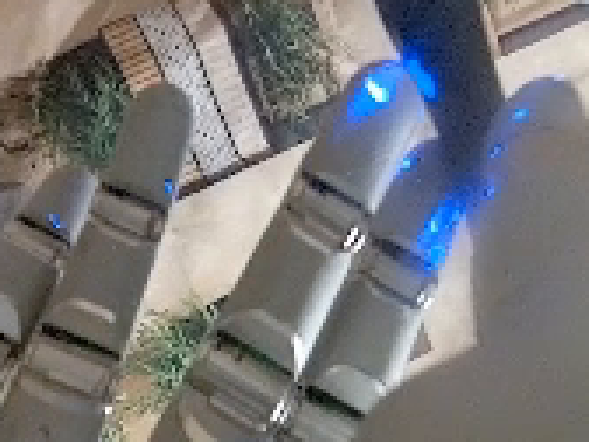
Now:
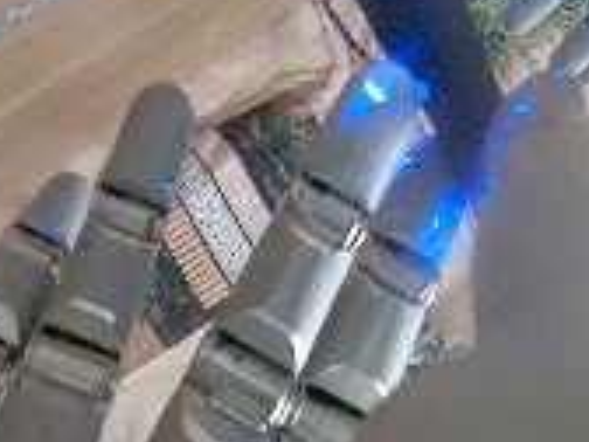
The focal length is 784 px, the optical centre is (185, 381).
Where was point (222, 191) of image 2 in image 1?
[204, 64]
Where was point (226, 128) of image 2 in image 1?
out of view
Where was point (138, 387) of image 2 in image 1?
hidden
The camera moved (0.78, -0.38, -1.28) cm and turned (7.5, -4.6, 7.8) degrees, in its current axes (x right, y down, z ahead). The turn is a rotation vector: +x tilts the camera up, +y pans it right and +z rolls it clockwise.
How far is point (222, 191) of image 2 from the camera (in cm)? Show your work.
In image 1: (204, 64)
Lens distortion: small, but non-square pixels can throw off triangulation
Depth ≈ 60.7 cm
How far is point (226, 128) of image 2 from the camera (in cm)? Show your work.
In image 1: out of view, so can't triangulate
Depth ≈ 61.7 cm
